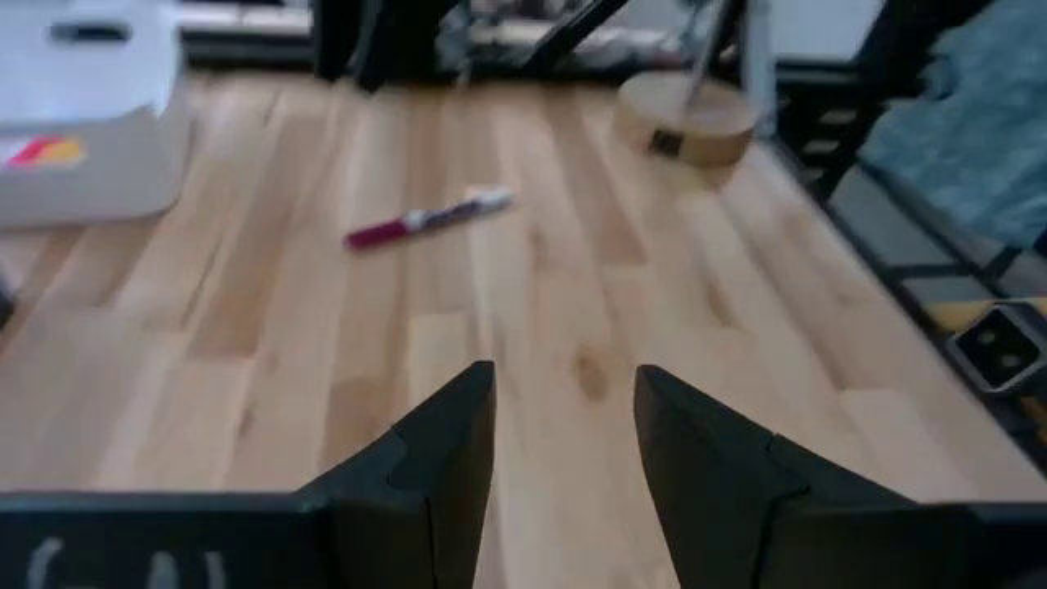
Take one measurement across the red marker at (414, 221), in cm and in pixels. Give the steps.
True size: about 13.7 cm
Edge pixels: (345, 241), (510, 195)
Size in pixels = sqrt((510 - 345)^2 + (241 - 195)^2) = 171 px
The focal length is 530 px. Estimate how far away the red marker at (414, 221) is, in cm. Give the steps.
Depth = focal length * true size / size in pixels = 530 * 13.7 / 171 = 42.5 cm
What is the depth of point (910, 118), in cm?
219.3
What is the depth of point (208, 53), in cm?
54.5
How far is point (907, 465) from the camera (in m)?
0.303
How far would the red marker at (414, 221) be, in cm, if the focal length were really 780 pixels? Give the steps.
Depth = focal length * true size / size in pixels = 780 * 13.7 / 171 = 62.5 cm
